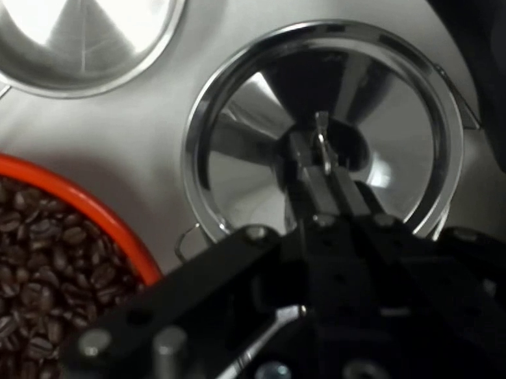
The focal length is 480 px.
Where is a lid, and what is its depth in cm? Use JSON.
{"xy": [334, 66], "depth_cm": 17.7}
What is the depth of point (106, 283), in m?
0.20
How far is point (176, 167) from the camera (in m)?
0.22
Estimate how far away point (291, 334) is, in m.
0.09
